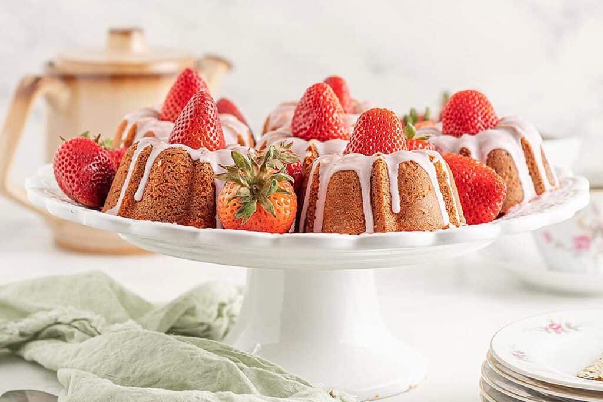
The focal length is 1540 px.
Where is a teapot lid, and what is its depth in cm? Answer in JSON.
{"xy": [122, 56], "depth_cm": 124.3}
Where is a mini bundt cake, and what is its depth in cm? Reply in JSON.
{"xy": [379, 184], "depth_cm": 83.3}
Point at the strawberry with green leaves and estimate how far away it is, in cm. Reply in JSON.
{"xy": [257, 193], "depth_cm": 80.9}
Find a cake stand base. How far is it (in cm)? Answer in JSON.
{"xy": [326, 332], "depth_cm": 90.3}
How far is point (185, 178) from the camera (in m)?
0.857
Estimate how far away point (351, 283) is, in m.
0.910
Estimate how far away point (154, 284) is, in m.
1.160
